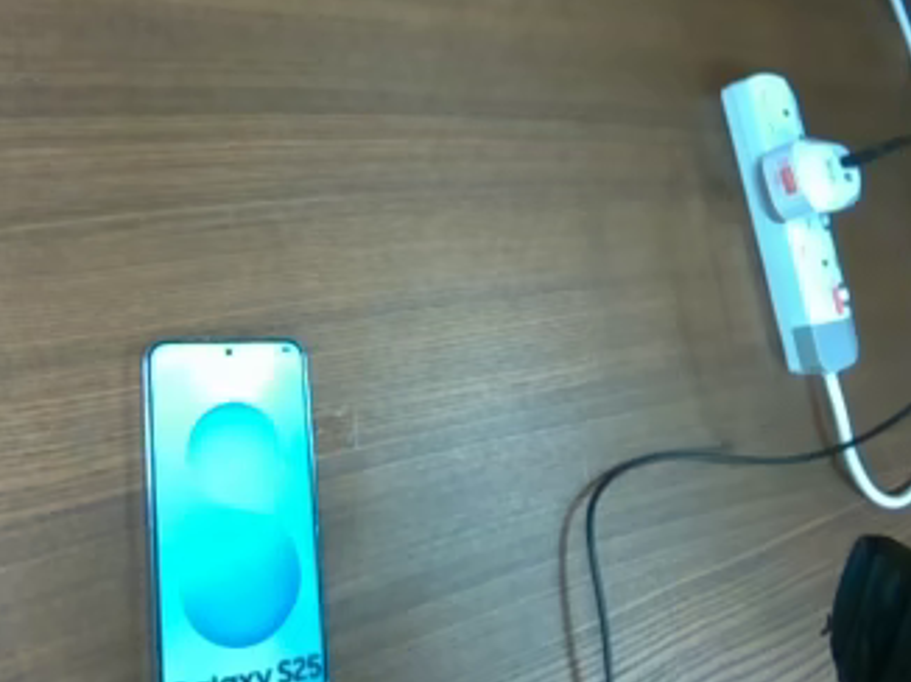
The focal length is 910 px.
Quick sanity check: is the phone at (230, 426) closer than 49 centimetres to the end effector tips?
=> Yes.
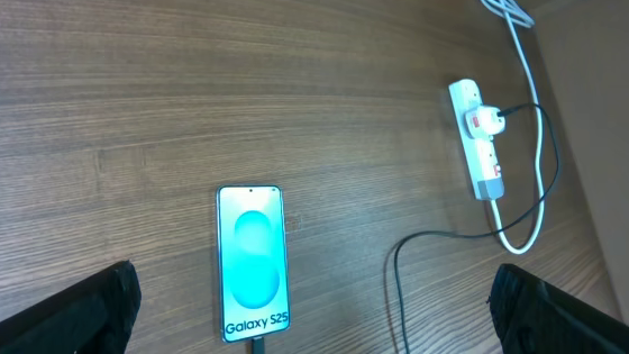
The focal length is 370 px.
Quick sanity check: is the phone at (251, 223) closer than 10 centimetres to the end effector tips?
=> No.
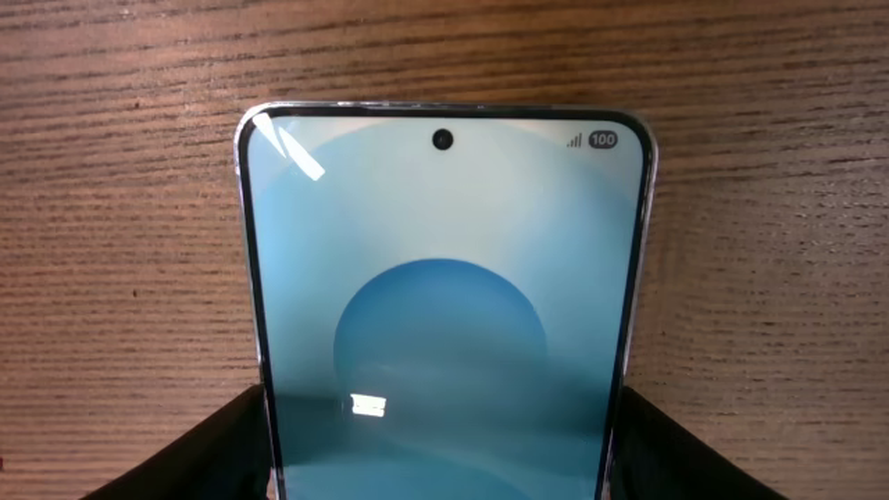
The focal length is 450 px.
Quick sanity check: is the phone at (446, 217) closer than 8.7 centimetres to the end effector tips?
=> Yes.
